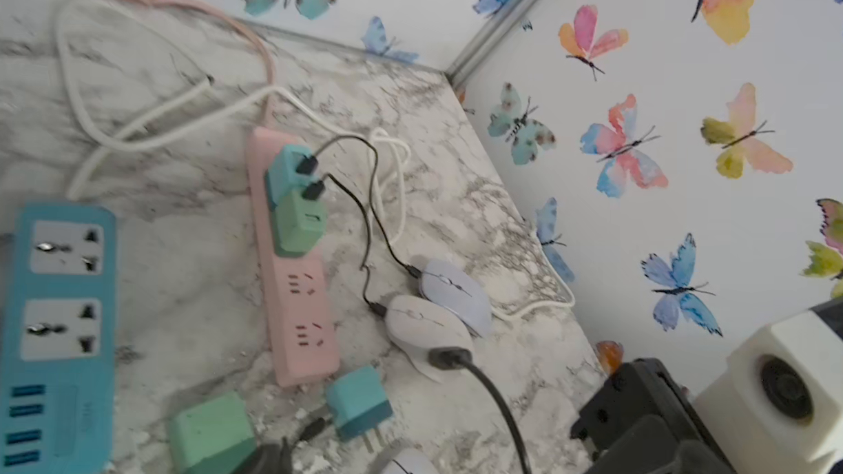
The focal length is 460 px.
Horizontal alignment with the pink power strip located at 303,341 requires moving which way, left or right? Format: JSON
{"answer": "left"}
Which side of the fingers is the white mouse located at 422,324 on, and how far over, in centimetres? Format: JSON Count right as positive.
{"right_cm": -5.0}
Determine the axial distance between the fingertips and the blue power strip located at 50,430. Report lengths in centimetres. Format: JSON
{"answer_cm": 10.3}
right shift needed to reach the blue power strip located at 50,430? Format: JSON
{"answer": false}
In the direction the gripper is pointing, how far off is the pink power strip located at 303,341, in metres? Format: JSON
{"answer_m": 0.219}
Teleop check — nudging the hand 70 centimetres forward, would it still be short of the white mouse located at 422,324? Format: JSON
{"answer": false}
